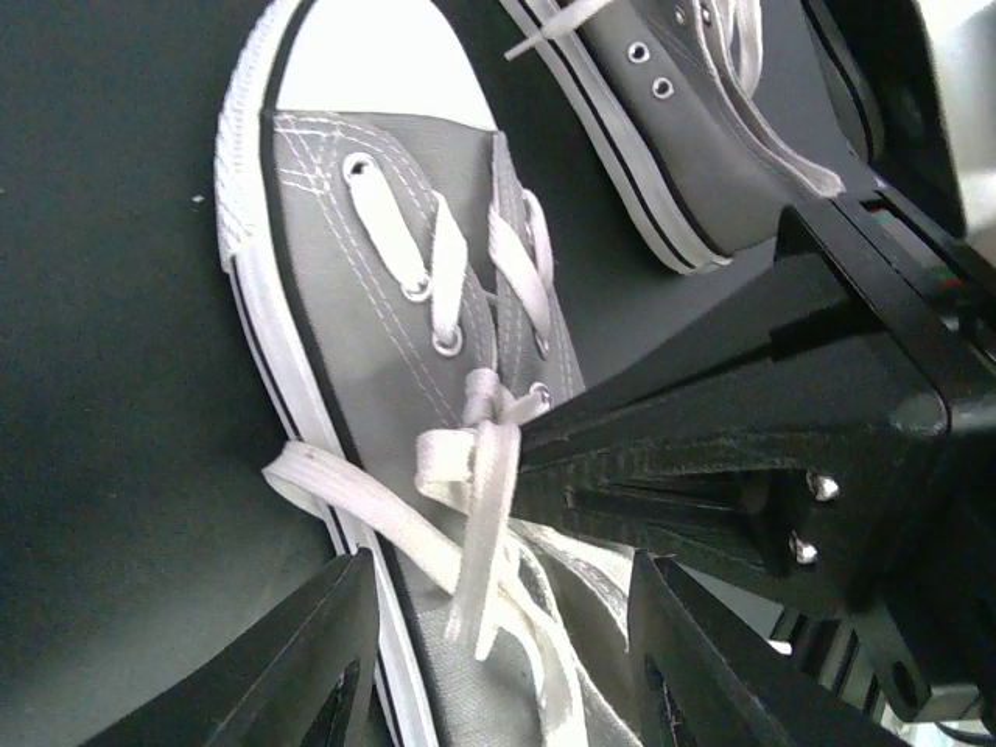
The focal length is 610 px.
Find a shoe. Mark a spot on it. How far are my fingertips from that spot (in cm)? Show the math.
Where the fingertips would meet: pixel (503, 588), depth: about 9.6 cm
Shoe: pixel (704, 175), depth: about 26.0 cm
Ahead = object depth - fingertip depth = 26.0 - 9.6 = 16.4 cm
Right of the fingertips: about 8.7 cm
Down from the fingertips: about -12.0 cm
Distance = sqrt(ahead^2 + right^2 + down^2) = sqrt(16.4^2 + 8.7^2 + (-12.0)^2) = 22.1 cm
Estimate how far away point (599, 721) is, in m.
0.16
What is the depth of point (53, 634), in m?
0.13
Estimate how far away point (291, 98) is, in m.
0.15
